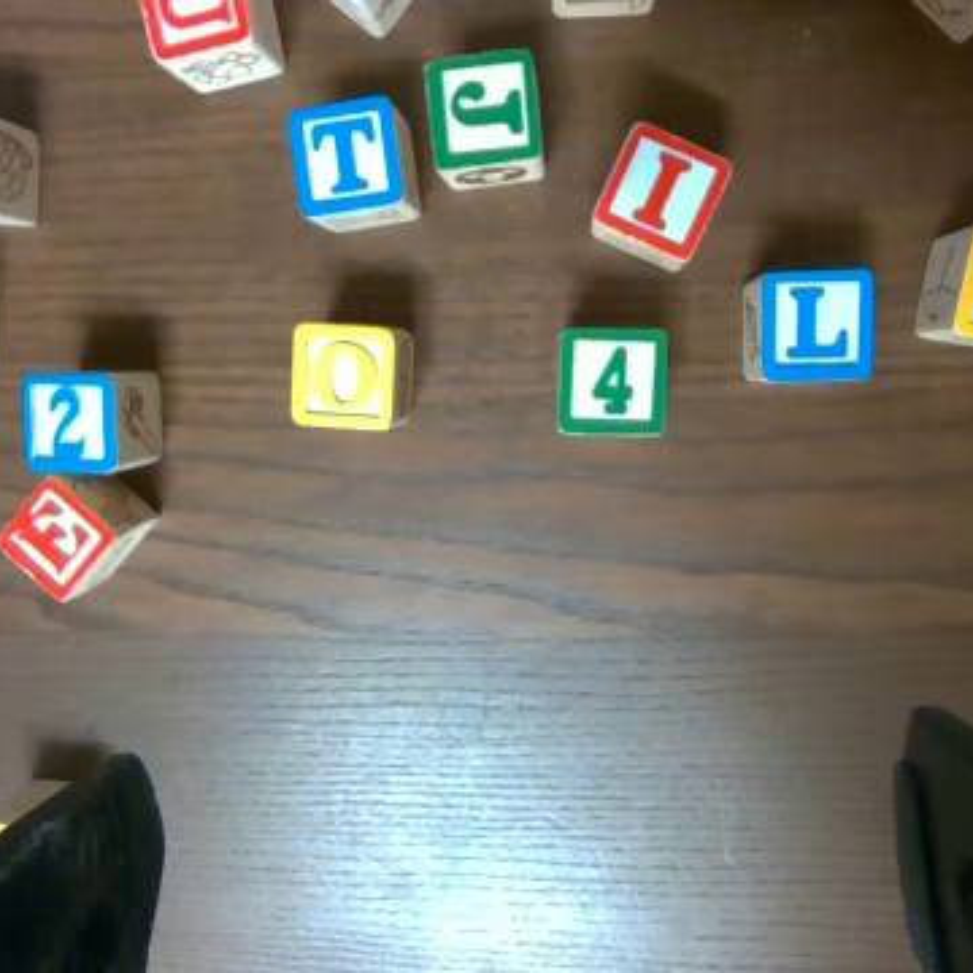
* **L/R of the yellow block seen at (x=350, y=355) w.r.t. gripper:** Left.
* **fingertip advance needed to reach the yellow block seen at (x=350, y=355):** 176 millimeters.
